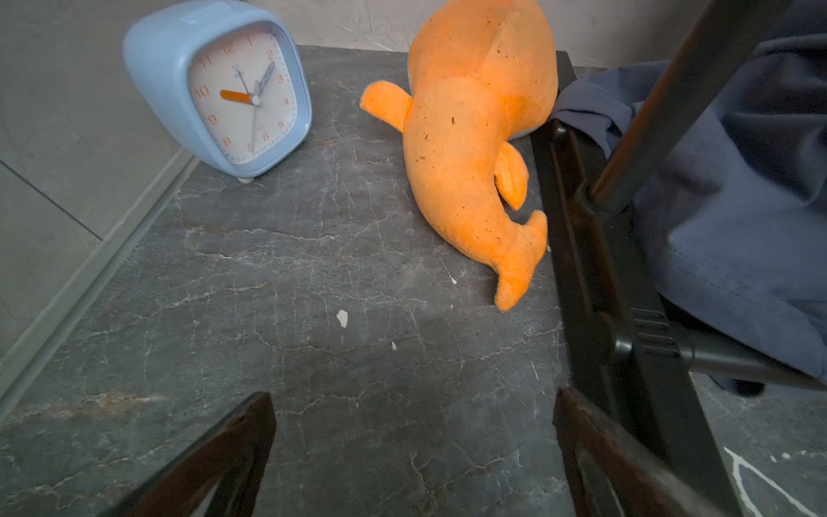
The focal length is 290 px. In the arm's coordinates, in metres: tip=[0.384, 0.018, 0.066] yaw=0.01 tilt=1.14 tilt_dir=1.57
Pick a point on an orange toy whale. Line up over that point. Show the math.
Orange toy whale: at (480, 61)
Spot straight below the gripper: (410, 435)
Offset right in the picture ≈ 0.042 m
Offset up in the picture ≈ 0.180 m
Picture right, in the arm's axes = (cos(yaw), sin(yaw)) = (cos(0.01), sin(0.01)) = (1.000, 0.010)
Picture up, in the arm's axes = (-sin(yaw), cos(yaw)) = (-0.010, 1.000)
Move = offset right × picture right + offset up × picture up = 0.042 × (1.000, 0.010) + 0.180 × (-0.010, 1.000) = (0.040, 0.180) m
Goal = tip + move = (0.384, 0.018) + (0.040, 0.180) = (0.424, 0.198) m
Distance to move = √(0.040² + 0.180²) = 0.184 m
Already lined up (within 0.02 m)? 0.184 ≥ 0.02, so no
